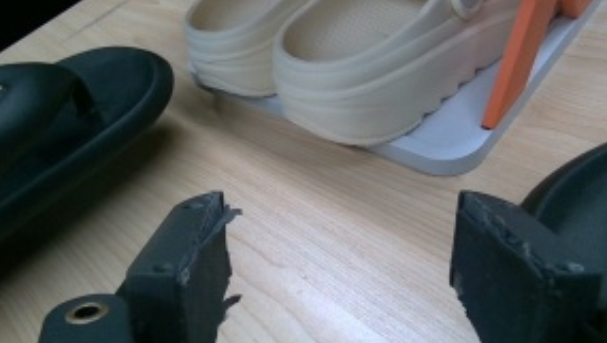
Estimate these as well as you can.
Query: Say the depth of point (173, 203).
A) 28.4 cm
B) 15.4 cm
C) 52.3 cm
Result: A
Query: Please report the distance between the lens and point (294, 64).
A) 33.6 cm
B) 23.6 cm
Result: B
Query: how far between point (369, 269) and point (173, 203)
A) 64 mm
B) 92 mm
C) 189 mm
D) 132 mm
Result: D
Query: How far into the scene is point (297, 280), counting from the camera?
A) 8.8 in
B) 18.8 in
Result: A
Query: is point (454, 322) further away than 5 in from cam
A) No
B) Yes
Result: B
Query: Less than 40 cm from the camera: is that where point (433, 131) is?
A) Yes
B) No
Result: A
